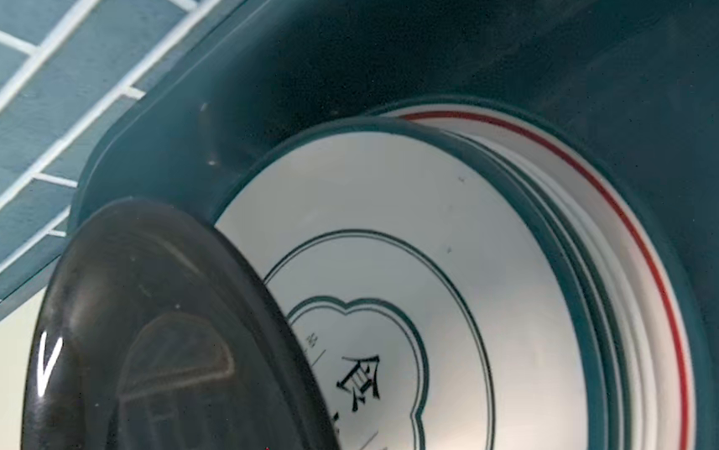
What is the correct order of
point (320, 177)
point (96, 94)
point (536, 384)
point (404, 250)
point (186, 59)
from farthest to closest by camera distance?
1. point (96, 94)
2. point (186, 59)
3. point (320, 177)
4. point (404, 250)
5. point (536, 384)

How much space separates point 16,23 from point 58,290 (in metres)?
0.153

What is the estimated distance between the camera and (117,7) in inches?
10.18

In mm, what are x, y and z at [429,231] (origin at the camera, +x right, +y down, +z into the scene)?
(23, 3, 183)

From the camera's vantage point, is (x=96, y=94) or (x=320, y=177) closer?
(x=320, y=177)

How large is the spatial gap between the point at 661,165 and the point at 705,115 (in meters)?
0.019

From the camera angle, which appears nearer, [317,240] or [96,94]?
[317,240]

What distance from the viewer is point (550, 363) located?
0.154 meters

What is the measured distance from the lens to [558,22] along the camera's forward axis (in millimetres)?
220

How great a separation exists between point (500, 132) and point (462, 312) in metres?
0.062

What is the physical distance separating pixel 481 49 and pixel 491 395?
0.433 feet

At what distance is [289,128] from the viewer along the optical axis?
260 millimetres

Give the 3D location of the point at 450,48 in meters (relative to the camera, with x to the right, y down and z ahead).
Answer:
(0.037, -0.065, 0.235)

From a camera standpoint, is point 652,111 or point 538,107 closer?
point 652,111

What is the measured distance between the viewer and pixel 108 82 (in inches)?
11.63

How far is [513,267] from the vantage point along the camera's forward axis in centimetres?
16.4

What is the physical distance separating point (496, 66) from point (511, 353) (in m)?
0.118

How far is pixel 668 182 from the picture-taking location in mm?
191

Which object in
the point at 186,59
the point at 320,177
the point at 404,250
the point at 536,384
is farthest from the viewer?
the point at 186,59

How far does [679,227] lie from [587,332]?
6.2 cm

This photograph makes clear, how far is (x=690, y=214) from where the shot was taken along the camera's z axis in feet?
0.609

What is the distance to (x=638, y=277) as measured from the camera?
164mm

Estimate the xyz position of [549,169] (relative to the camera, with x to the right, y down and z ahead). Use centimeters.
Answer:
(6.1, -1.6, 18.5)
